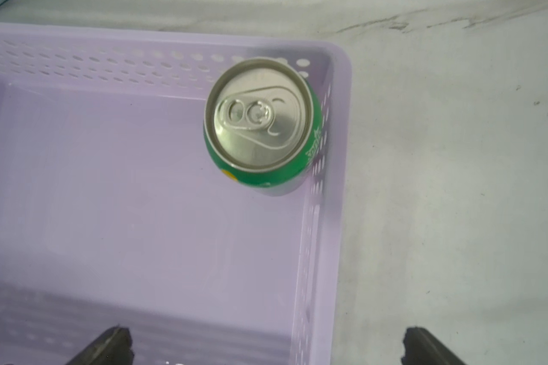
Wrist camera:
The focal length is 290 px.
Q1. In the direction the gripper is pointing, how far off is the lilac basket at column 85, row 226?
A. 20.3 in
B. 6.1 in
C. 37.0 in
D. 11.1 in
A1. B

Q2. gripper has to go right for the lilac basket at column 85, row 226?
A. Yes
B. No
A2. B

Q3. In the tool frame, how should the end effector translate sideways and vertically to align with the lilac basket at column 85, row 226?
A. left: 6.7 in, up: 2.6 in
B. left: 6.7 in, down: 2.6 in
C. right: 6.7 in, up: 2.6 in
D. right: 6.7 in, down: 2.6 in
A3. B

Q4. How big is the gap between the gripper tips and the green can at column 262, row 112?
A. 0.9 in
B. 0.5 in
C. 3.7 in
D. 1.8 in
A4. C

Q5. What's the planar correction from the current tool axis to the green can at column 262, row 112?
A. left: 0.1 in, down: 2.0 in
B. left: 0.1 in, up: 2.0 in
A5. B

